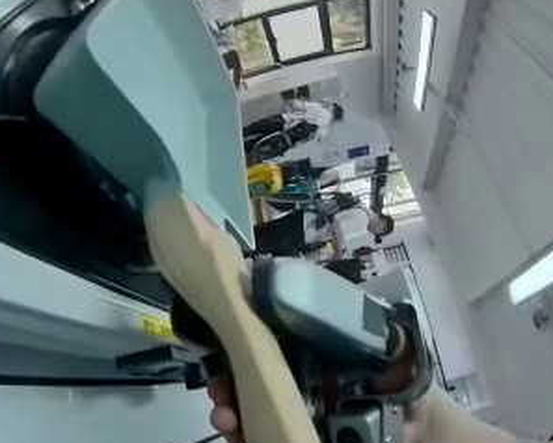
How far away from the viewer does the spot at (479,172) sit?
It's about 2.76m away.
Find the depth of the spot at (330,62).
It's about 4.26m away.
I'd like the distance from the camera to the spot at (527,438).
Estimated at 1.78m.
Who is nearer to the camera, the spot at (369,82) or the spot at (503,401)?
Pretty sure it's the spot at (503,401).
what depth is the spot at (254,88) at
It's 4.30m away.
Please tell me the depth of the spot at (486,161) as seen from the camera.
Roughly 2.60m.
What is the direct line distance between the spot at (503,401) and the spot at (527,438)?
That's roughly 0.58m.
